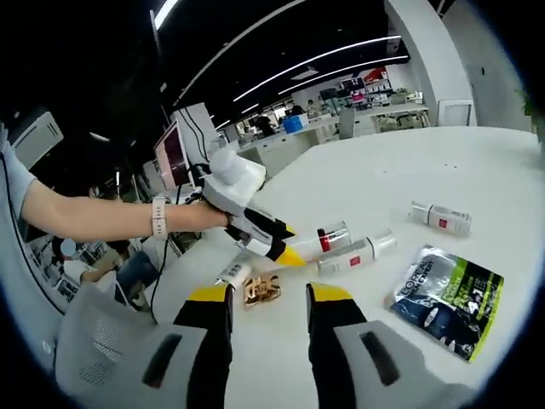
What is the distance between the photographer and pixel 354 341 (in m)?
0.049

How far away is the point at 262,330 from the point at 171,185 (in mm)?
661

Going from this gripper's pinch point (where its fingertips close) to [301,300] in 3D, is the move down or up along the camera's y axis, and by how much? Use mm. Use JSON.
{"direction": "down", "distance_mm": 75}

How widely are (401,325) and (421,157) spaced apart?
51.0 cm

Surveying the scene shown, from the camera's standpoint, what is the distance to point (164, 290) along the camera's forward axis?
34.7 centimetres

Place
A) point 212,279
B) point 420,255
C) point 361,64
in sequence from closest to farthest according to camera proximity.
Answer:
1. point 420,255
2. point 212,279
3. point 361,64

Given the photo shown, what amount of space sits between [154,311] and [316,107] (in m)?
5.568

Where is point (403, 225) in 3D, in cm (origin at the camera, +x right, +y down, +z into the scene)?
(22.4, 3.6, 24.1)

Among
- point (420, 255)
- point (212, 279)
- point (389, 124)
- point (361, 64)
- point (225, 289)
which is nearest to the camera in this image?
point (225, 289)

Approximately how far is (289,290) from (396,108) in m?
2.670

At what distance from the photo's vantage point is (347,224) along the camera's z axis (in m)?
0.315

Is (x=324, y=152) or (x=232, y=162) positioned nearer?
(x=232, y=162)

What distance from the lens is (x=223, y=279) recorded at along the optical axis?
273 millimetres

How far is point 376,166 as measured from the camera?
47.5cm

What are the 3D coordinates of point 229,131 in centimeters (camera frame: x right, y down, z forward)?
(-122.7, -216.5, 494.9)

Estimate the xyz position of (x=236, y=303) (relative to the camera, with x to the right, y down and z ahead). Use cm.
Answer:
(-5.5, 15.9, 25.2)

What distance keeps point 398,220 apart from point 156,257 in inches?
67.20

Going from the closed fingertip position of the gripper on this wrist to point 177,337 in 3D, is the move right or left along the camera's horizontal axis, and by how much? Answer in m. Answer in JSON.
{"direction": "left", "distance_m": 0.048}

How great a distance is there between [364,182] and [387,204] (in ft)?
0.417

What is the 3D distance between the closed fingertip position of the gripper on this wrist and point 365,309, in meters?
0.125

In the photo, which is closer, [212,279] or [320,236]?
[320,236]

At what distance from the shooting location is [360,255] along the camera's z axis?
0.215m

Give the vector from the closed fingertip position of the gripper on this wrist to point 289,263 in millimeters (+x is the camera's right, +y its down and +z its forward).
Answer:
(16, 32, 126)

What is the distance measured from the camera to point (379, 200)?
0.331 meters

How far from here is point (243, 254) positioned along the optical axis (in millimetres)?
333

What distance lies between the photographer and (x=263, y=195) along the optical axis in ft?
2.114

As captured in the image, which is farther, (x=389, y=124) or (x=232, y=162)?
(x=389, y=124)
